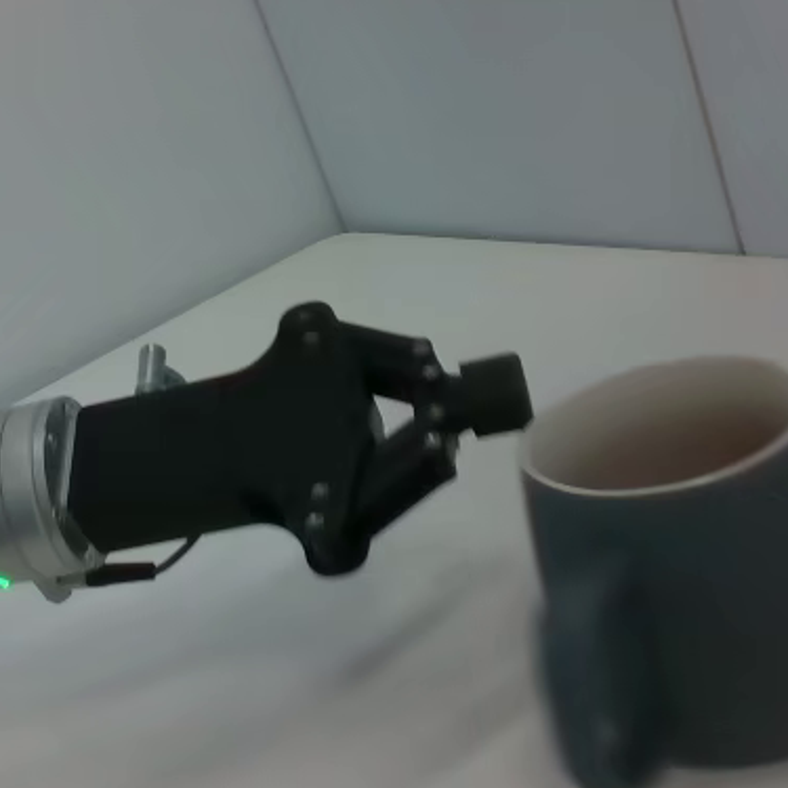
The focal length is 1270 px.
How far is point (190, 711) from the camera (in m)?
0.462
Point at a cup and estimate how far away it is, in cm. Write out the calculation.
Location: (704, 606)
Endpoints: (679, 359), (728, 768)
Apparent size = √((728 - 679)² + (768 - 359)²) = 412 px
Real size ≈ 11.2 cm
Distance = focal length · real size / apparent size = 1270 · 11.2 / 412 = 34.5 cm
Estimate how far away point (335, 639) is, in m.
0.470
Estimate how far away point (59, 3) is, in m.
0.894
